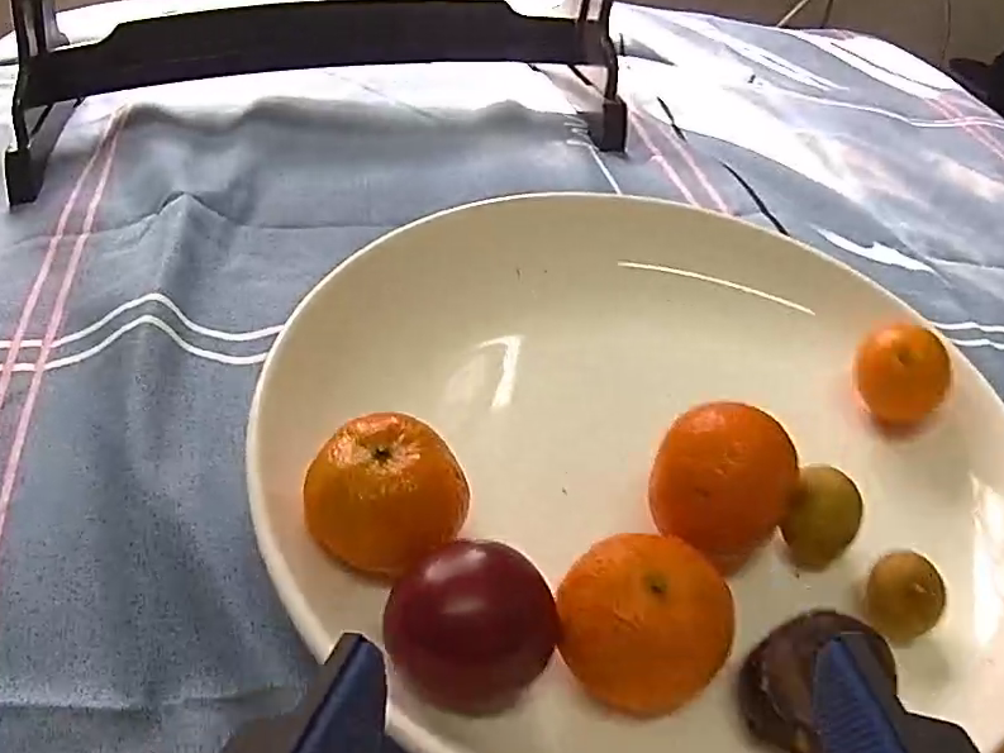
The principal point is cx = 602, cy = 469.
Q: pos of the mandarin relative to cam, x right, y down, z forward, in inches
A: [0.4, 1.5, 6.9]
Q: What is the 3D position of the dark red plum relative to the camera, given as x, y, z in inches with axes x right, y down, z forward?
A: [-1.1, 1.5, 6.5]
